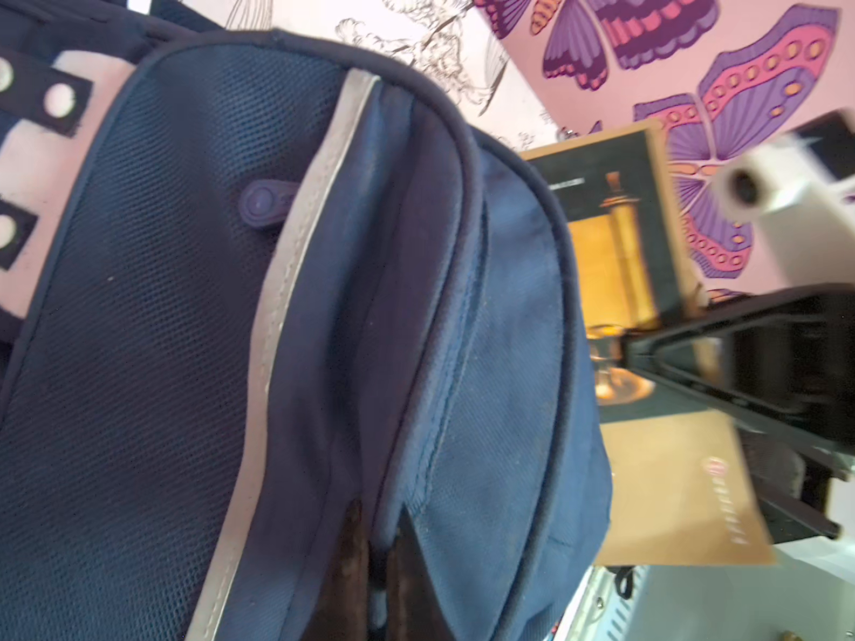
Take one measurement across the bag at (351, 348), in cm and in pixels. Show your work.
Actual size ≈ 18.6 cm
Edge pixels: (22, 324), (591, 367)
Size in pixels = √((591 - 22)² + (367 - 324)²) = 571 px
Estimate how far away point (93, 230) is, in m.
0.120
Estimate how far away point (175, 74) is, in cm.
11.5
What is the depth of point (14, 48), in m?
0.142
